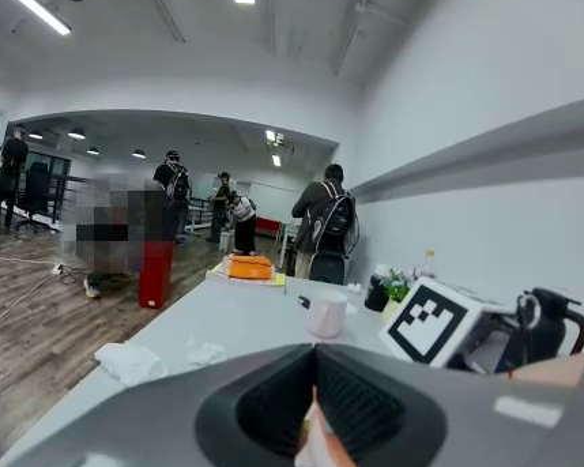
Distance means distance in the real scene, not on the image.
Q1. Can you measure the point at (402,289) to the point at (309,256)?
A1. That's roughly 1.01 m.

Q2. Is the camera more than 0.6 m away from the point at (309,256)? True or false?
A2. True

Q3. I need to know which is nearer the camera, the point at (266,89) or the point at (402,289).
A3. Closer: the point at (402,289)

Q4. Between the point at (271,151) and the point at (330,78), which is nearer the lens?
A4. The point at (330,78), it seems.

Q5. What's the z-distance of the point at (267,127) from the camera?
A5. Approximately 2.46 m.

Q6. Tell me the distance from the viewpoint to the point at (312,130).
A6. Somewhere near 2.44 m.

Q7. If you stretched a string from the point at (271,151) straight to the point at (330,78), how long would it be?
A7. approx 2.16 m

